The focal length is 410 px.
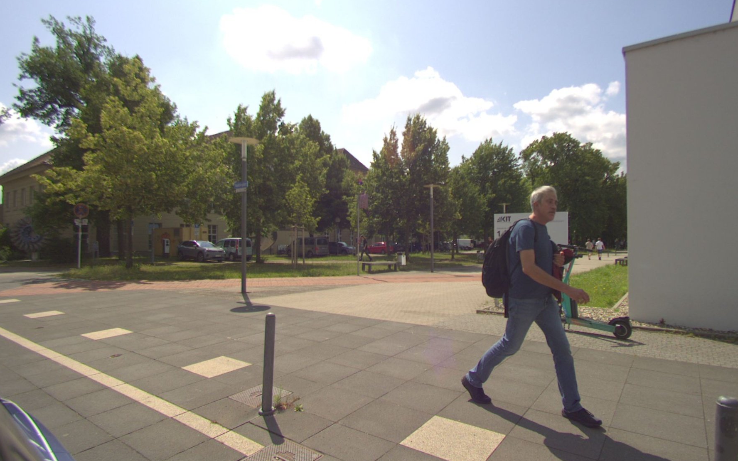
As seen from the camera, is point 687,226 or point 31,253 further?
point 31,253

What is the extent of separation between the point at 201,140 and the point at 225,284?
911 centimetres

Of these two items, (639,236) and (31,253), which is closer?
(639,236)

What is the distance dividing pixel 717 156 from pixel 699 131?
0.44m

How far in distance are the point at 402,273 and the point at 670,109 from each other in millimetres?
12999

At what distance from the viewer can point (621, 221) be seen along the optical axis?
7417 cm

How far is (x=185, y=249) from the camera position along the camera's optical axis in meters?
32.0

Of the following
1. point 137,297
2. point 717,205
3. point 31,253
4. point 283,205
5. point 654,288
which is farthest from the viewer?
point 31,253

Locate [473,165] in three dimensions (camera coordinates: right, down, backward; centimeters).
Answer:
(920, -556, -3633)

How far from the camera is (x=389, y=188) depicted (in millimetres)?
27229

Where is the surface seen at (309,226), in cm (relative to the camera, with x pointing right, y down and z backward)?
(-332, -24, -2300)

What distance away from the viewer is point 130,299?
991 centimetres

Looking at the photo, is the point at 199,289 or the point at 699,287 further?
the point at 199,289

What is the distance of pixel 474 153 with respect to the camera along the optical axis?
1472 inches

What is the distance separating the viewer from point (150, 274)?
16.8 m

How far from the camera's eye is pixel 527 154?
63962 millimetres

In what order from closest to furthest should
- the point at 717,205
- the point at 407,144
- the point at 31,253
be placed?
the point at 717,205, the point at 407,144, the point at 31,253

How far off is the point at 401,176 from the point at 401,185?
50cm

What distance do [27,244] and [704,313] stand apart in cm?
3607

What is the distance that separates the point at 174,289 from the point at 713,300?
40.0ft

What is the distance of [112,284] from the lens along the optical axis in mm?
12946

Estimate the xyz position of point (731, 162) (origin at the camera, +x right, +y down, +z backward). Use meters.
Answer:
(5.23, -0.96, -5.98)

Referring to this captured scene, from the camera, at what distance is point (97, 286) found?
12.6 meters
